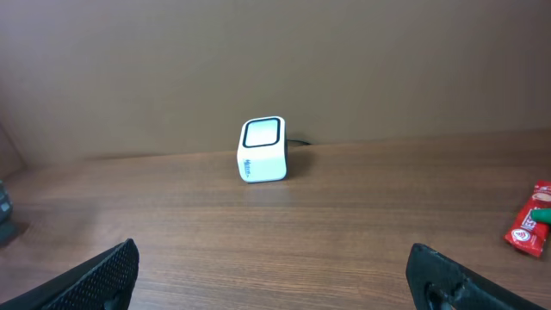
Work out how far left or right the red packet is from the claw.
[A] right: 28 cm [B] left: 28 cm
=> [A]
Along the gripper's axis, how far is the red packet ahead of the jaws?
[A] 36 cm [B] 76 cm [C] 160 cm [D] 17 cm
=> [D]
